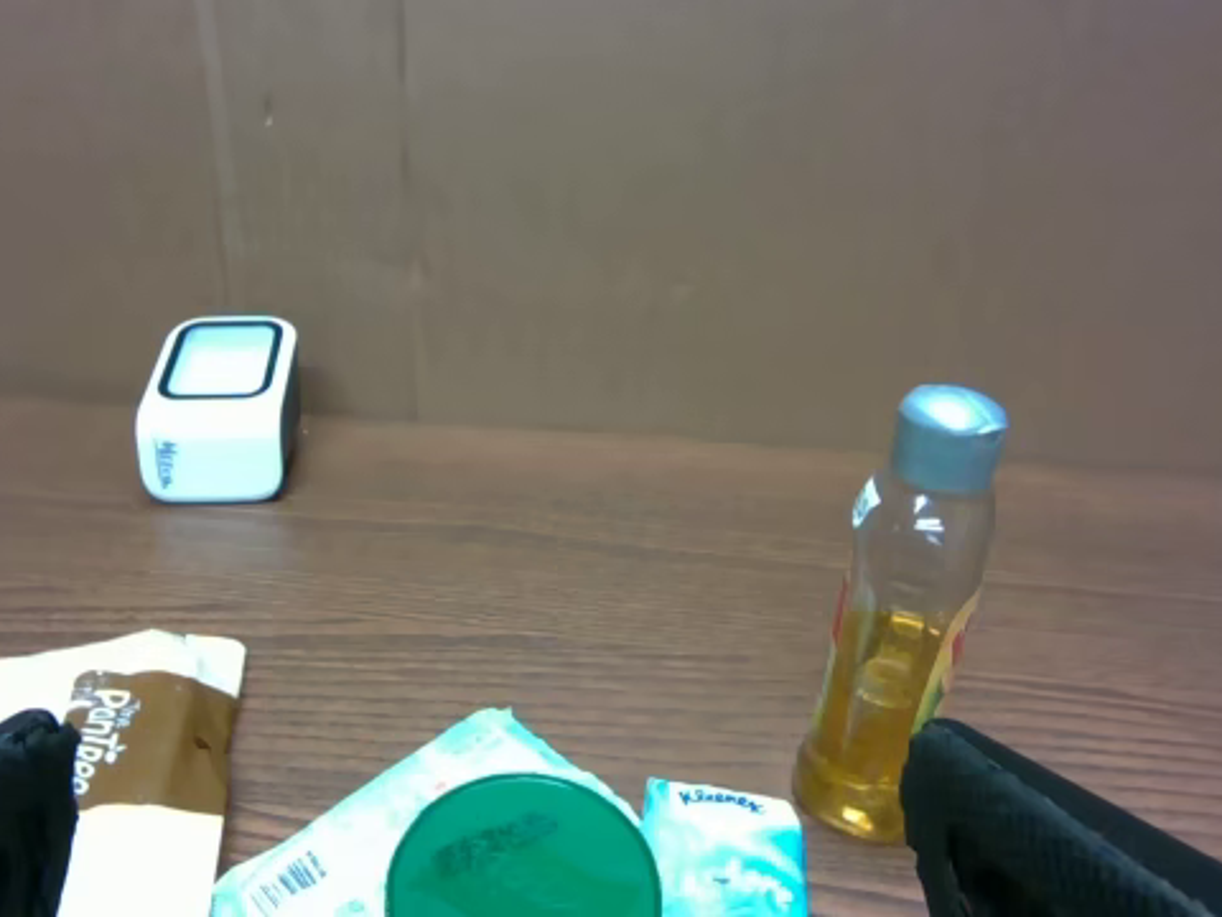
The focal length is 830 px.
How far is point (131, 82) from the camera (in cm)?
58.6
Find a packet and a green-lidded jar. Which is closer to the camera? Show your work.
Packet: at (724, 836), depth ≈ 27.0 cm
Green-lidded jar: at (520, 849), depth ≈ 18.9 cm
Comparison: 18.9 < 27.0
Closer: green-lidded jar
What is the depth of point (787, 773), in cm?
33.0
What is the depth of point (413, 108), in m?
0.56
